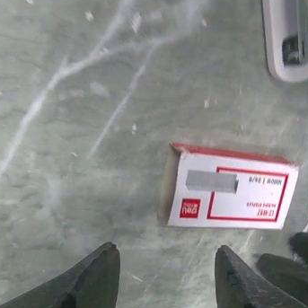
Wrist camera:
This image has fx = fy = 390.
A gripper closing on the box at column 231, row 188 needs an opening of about 3.9 centimeters.
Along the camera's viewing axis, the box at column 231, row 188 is 19.3 centimeters out.
